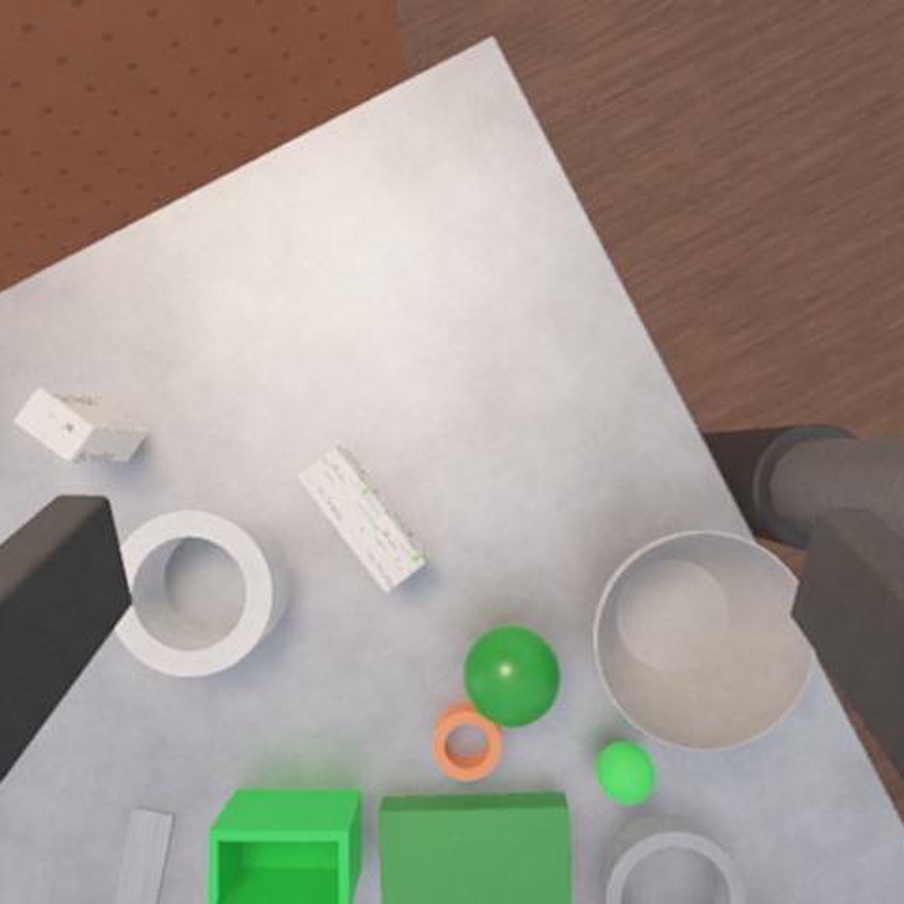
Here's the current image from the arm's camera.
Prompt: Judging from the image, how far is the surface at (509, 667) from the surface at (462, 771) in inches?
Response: 4 inches

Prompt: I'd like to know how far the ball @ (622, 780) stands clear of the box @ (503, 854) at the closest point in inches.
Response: 1 inch

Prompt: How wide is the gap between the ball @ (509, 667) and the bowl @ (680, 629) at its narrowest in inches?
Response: 1 inch

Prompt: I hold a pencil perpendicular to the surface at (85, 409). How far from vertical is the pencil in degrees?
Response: 89 deg

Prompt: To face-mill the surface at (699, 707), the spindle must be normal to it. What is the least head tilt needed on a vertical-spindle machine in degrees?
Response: 65 deg

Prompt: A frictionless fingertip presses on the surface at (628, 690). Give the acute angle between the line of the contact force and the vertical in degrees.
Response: 68 deg

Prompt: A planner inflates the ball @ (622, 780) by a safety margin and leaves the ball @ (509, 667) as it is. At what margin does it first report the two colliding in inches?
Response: 2 inches

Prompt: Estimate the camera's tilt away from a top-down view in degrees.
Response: 1 deg

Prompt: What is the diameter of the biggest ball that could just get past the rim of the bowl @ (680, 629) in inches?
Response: 5 inches

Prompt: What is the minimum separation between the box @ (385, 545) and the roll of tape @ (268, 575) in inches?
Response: 2 inches

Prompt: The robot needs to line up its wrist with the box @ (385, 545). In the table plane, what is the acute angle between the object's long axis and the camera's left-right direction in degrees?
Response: 53 deg

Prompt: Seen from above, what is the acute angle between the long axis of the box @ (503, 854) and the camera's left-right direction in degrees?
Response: 2 deg

